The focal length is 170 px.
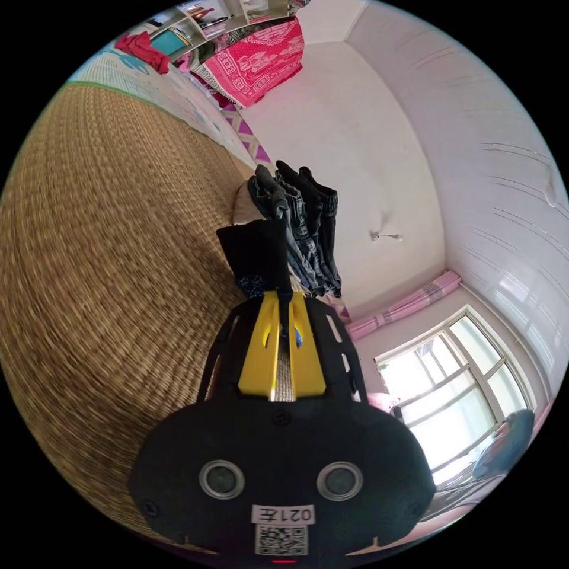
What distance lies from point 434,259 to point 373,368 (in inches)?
95.06

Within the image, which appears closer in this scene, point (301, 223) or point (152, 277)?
point (152, 277)

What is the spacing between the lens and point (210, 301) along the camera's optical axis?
268 millimetres

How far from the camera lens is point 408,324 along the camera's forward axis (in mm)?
2572

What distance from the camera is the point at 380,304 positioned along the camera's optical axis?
10.135ft

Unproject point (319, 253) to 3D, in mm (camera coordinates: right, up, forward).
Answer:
(132, 148, 643)

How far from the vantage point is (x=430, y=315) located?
94.71 inches

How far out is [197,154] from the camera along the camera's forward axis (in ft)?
1.43

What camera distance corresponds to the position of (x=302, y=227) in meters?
0.55

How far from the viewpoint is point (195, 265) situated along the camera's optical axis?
0.27 m

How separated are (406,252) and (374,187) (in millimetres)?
1299

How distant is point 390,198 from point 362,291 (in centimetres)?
170.5

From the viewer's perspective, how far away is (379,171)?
75.95 inches

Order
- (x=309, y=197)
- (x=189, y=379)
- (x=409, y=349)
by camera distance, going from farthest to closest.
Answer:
(x=409, y=349), (x=309, y=197), (x=189, y=379)

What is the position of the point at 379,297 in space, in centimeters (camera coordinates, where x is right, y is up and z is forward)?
(183.5, -12.0, 301.6)

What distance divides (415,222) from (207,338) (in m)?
3.33

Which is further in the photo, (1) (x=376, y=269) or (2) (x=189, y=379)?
(1) (x=376, y=269)

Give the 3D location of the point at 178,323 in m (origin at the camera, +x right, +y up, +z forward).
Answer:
(-0.140, -0.042, 0.191)

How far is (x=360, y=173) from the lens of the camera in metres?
2.00

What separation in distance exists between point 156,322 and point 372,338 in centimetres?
325.4

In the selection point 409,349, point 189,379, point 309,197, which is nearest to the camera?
point 189,379

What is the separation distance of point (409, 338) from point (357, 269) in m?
1.53

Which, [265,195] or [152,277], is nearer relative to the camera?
[152,277]
